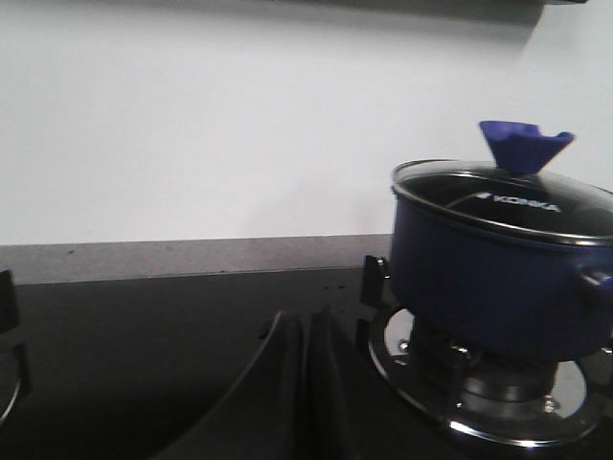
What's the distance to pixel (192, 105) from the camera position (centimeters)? 50.9
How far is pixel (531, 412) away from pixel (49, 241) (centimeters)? 49.1
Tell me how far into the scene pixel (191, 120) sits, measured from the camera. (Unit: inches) 20.3
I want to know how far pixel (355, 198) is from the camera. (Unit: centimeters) 60.2
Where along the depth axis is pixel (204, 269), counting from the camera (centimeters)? 49.9
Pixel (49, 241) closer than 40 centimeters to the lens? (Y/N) N
